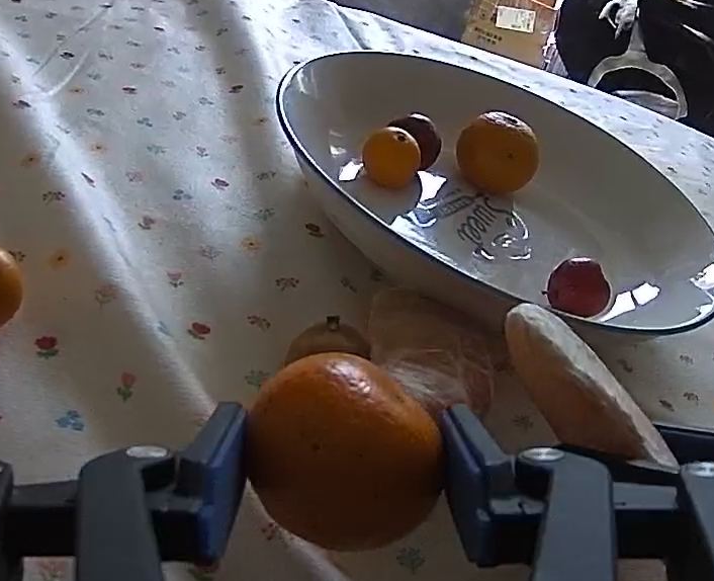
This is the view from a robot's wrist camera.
- Quick one: depth of the firm round orange mandarin near (344, 453) (cm)?
- 12.4 centimeters
- Please tell me the depth of the surface at (237, 92) as seen from the camera. Use cm.
- 36.3 centimeters
- Say how much deeper the surface at (15, 92) sits than the surface at (648, 545). Use cm.
- 18.5 centimeters
- Report the point-to-point distance between the firm round orange mandarin near (344, 453) and the surface at (237, 92). Use cm.
- 27.6 centimeters
- Can you tell if the surface at (489, 150) is more than 80 centimeters away from the camera? (yes/no)
- No
- which is nearer, the surface at (25, 327) or the surface at (692, 46)
- The surface at (25, 327)
- Give me the depth of the surface at (481, 409). Use cm.
- 20.7 centimeters
